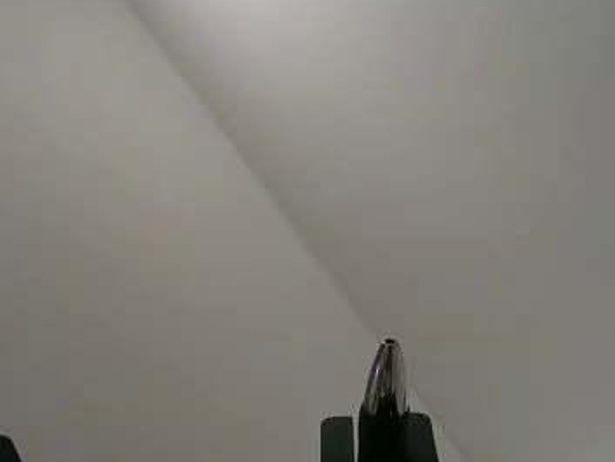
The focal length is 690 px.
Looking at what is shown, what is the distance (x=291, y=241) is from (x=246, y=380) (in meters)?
0.23

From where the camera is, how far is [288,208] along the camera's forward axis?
3.552 feet

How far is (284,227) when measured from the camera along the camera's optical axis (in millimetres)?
1082

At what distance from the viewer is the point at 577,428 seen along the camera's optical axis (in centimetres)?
75.5

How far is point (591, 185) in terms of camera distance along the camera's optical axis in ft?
1.92

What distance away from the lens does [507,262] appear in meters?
0.72

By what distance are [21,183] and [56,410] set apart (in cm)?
30.3

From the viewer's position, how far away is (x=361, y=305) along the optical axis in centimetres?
104.3

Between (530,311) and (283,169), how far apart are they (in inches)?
17.87

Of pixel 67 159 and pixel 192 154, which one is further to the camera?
pixel 192 154

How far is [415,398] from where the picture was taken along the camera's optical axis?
104.1 cm

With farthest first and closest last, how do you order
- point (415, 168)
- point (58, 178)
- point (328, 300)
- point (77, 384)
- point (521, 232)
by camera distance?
point (328, 300) → point (58, 178) → point (77, 384) → point (415, 168) → point (521, 232)

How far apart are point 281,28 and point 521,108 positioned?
37.1cm

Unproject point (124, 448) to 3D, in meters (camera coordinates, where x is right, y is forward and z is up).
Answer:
(-0.224, 0.862, -0.269)

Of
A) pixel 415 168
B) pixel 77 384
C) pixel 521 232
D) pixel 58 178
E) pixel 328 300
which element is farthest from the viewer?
pixel 328 300

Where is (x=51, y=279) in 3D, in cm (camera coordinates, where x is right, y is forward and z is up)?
(-32.8, 90.7, -6.3)

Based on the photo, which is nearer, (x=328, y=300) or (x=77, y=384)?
(x=77, y=384)

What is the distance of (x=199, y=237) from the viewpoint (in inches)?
40.16

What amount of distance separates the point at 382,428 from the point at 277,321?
2.839 ft

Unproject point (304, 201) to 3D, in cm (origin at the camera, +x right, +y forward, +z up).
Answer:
(-0.4, 103.3, 4.4)

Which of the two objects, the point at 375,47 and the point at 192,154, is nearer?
the point at 375,47

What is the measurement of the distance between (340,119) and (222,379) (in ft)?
1.26

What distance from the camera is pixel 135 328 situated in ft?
3.05
